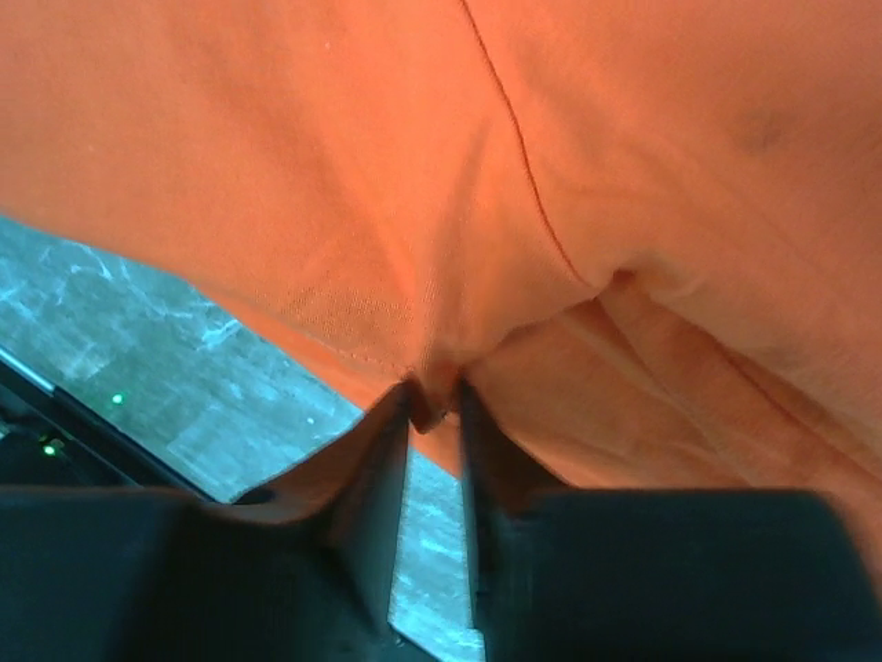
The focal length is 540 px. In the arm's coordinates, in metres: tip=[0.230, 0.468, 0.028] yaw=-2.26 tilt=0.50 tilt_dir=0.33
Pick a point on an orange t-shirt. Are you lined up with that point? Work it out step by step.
Orange t-shirt: at (604, 207)
Going straight down, the gripper lands at: (432, 395)
Offset right in the image ≈ 0.039 m
Offset up in the image ≈ 0.064 m
Image right, in the arm's axes = (cos(yaw), sin(yaw)) = (cos(-2.26), sin(-2.26)) = (-0.636, -0.772)
Image up, in the arm's axes = (-sin(yaw), cos(yaw)) = (0.772, -0.636)
Move = offset right * image right + offset up * image up = 0.039 * (-0.636, -0.772) + 0.064 * (0.772, -0.636) = (0.025, -0.071) m
New position = tip + move = (0.230, 0.468) + (0.025, -0.071) = (0.255, 0.397) m
Length of the move = sqrt(0.025^2 + (-0.071)^2) = 0.075 m
Lined up (within 0.02 m)? 0.075 >= 0.02, so no
